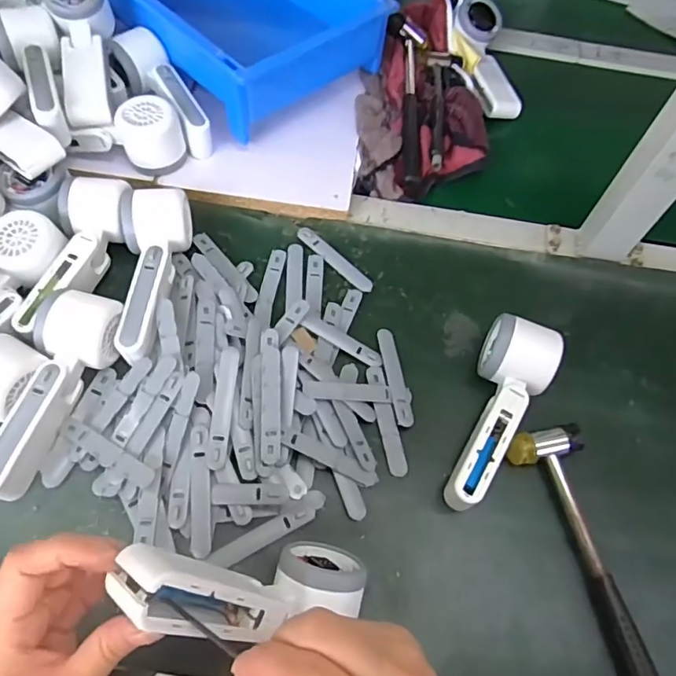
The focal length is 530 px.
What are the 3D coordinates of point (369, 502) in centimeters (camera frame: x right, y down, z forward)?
(2.5, 12.8, 41.2)

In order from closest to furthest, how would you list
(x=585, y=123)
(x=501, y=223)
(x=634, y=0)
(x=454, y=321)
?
(x=454, y=321) → (x=501, y=223) → (x=634, y=0) → (x=585, y=123)

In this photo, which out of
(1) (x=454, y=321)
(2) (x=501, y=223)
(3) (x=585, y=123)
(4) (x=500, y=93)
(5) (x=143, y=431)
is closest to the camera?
(5) (x=143, y=431)

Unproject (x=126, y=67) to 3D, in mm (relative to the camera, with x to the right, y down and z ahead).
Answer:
(-221, -281, 551)

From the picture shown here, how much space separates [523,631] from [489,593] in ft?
0.109

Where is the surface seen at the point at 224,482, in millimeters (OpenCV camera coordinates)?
(-87, 110, 404)

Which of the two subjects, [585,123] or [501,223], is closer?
[501,223]

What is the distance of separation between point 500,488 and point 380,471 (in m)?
0.096

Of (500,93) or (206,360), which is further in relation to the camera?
(500,93)

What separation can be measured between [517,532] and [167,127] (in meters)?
0.471

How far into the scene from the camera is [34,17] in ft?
1.704

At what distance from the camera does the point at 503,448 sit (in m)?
0.398

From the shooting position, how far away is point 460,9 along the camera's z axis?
0.659 m

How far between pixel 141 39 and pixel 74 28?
67 mm

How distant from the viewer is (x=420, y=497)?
16.45 inches

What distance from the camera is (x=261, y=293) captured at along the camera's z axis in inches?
19.44

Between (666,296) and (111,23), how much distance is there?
2.064ft

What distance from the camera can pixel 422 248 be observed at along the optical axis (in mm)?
535

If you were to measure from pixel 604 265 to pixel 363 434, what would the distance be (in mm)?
309

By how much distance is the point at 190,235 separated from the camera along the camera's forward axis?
0.516 m

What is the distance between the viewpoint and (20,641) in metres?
0.242

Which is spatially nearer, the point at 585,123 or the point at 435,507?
the point at 435,507

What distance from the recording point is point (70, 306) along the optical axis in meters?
0.413
